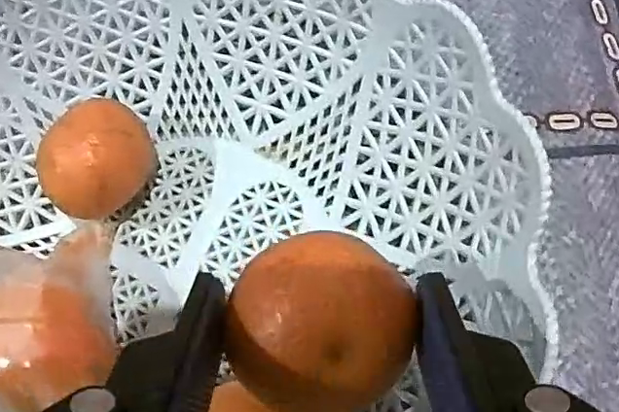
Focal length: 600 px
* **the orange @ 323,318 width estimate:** 1.5 inches
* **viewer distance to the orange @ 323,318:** 4.2 inches
